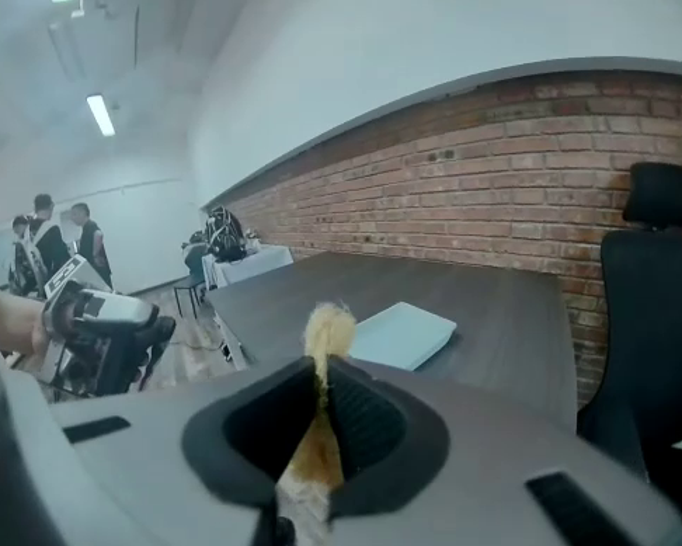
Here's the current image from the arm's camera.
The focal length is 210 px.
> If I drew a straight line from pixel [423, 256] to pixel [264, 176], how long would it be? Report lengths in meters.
around 1.493 m
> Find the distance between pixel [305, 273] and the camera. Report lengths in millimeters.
around 996 mm
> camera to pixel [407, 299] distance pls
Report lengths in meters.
around 0.636 m
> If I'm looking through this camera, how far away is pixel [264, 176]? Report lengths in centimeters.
around 167.0 cm
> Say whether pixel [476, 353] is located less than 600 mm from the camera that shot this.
yep
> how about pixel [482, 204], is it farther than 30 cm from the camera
yep
